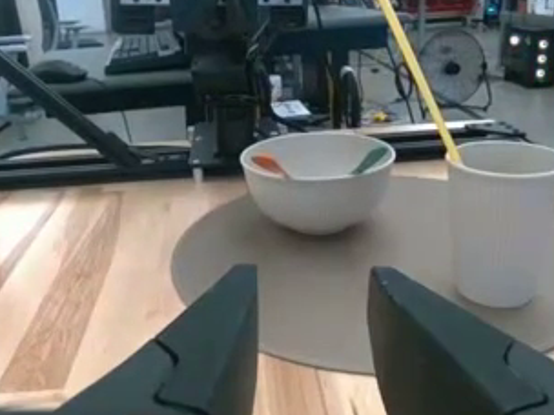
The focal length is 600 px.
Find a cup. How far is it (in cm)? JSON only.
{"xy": [522, 210], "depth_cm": 40.0}
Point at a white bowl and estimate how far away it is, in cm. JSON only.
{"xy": [323, 201], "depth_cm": 53.1}
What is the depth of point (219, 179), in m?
0.756
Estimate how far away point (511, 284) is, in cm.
43.5
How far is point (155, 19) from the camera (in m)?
0.589
